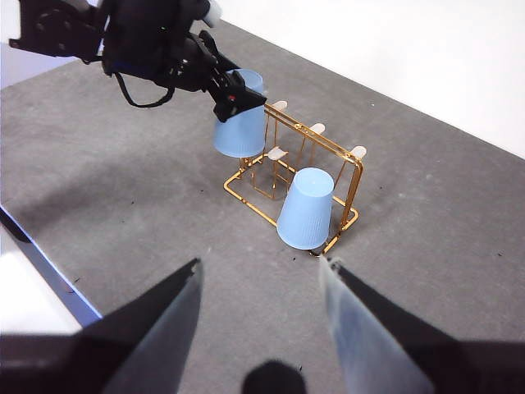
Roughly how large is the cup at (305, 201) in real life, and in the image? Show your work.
Physical size ~ 12.6 cm
Endpoints: (300, 249), (309, 167)
Size in the image = sqrt((309 - 300)**2 + (249 - 167)**2) = 82 px
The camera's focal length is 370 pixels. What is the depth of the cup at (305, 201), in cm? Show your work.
Depth = focal length * physical size / size in the image = 370 * 12.6 / 82 = 56.9 cm
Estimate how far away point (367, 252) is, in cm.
60.8
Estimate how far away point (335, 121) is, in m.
0.82
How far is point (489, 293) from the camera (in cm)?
57.3
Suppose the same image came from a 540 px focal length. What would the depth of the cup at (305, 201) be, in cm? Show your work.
Depth = focal length * physical size / size in the image = 540 * 12.6 / 82 = 83.0 cm
